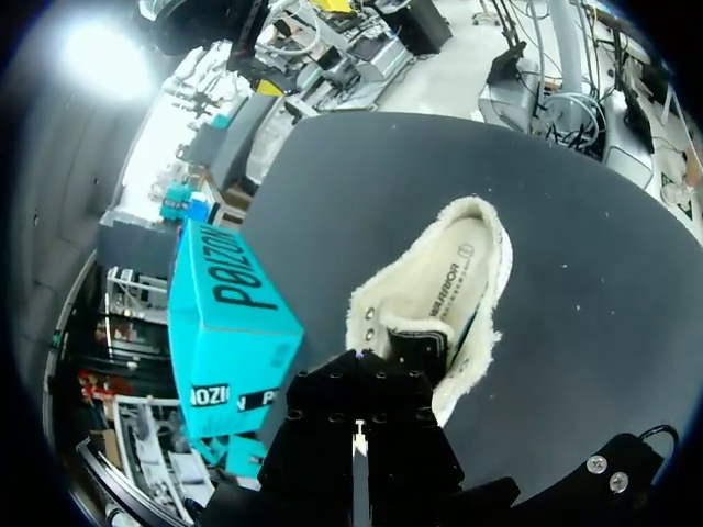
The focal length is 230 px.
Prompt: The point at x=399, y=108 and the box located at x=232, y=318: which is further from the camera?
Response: The point at x=399, y=108, it's more distant.

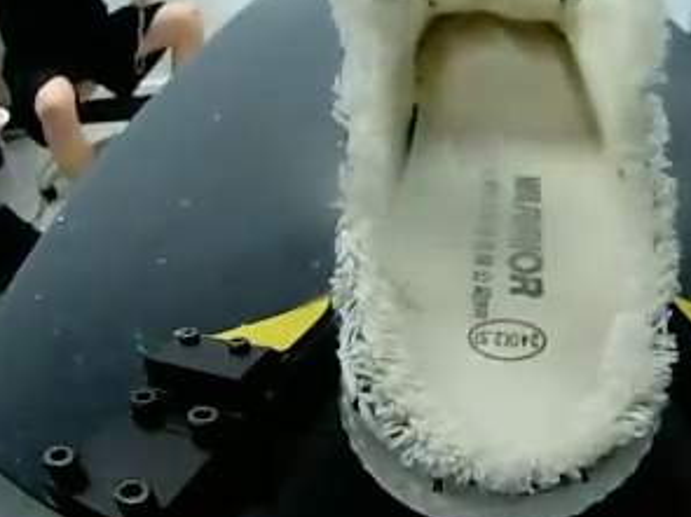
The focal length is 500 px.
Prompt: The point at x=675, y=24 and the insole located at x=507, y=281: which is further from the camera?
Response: The point at x=675, y=24, it's more distant.

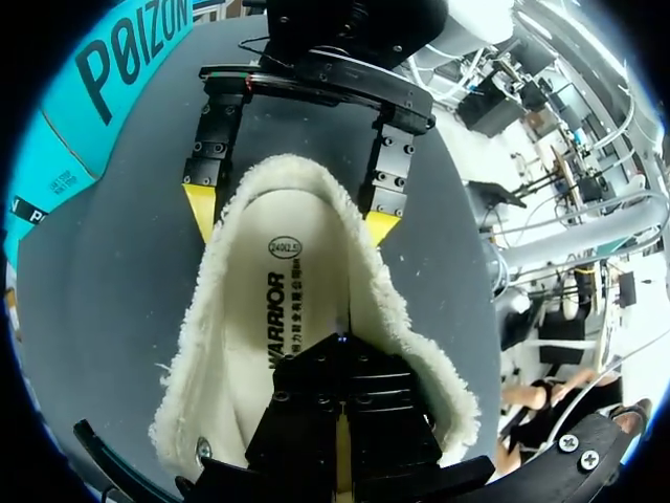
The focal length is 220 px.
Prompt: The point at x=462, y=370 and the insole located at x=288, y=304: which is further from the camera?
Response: The point at x=462, y=370, it's more distant.

